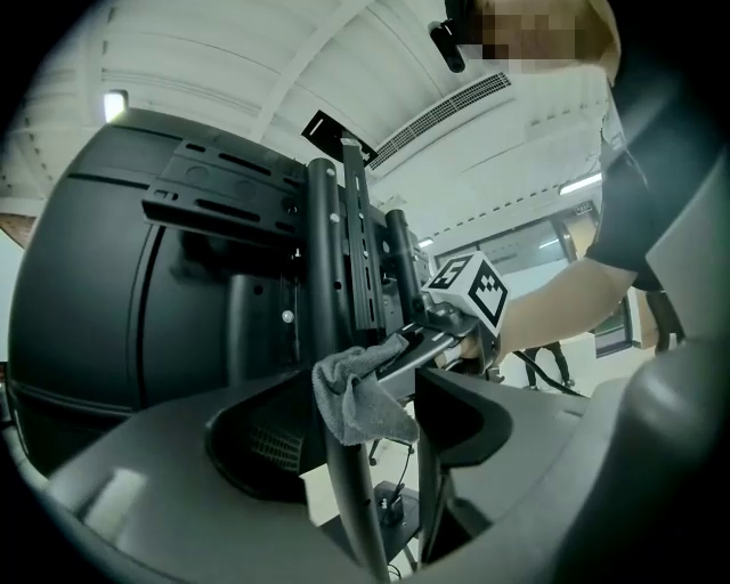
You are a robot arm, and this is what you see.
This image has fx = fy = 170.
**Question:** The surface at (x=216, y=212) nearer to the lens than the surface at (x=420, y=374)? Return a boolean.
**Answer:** False

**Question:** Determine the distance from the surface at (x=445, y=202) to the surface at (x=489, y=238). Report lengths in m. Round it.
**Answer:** Just about 1.51 m.

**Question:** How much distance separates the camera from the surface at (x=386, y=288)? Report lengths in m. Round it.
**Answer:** Its depth is about 0.40 m.

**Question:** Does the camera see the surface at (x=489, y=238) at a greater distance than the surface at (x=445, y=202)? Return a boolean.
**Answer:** True

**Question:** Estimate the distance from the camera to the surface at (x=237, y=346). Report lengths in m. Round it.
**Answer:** Somewhere near 0.19 m.

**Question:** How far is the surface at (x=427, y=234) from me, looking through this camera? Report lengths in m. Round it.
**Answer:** Maybe 3.40 m.

